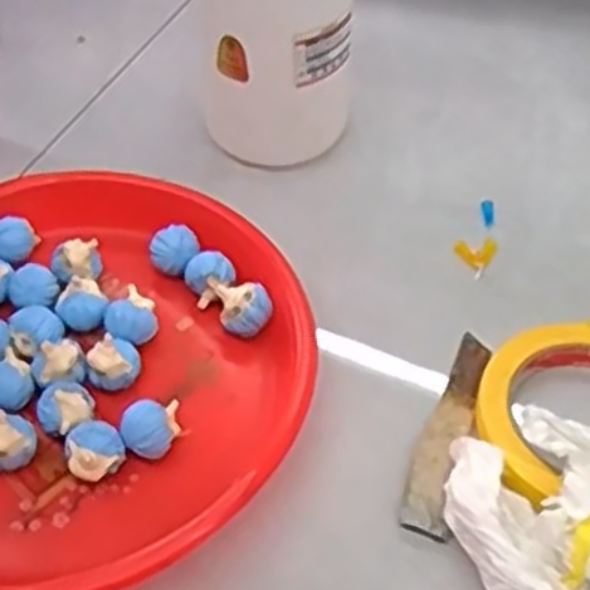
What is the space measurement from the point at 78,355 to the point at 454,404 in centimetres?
19.1

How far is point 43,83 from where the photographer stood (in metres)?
0.67

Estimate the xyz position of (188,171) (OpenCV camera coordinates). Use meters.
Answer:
(-0.067, -0.078, 0.600)

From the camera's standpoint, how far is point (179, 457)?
0.47 metres

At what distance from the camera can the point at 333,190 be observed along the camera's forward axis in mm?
583

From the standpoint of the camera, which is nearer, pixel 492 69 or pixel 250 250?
pixel 250 250

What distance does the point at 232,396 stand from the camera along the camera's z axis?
19.51 inches

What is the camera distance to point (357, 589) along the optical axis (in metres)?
0.44

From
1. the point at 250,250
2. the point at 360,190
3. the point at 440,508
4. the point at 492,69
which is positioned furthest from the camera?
the point at 492,69

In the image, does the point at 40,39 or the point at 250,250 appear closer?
the point at 250,250

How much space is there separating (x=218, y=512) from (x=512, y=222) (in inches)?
10.33

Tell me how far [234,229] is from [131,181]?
0.233 ft

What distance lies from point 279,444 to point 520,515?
0.362 ft

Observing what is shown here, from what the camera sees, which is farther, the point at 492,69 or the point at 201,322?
the point at 492,69

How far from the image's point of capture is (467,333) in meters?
0.53

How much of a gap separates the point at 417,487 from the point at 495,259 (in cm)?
15.8

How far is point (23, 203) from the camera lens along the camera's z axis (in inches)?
21.62

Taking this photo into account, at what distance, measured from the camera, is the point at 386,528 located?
456 mm

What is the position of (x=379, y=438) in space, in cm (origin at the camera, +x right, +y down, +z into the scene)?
(4.1, 7.0, 48.4)

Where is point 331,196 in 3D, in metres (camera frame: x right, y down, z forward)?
(0.022, -0.059, 0.580)

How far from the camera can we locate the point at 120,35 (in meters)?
0.70

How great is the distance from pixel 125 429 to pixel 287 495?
0.08 metres

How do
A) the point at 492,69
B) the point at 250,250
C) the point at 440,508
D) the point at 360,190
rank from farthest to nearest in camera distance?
the point at 492,69
the point at 360,190
the point at 250,250
the point at 440,508
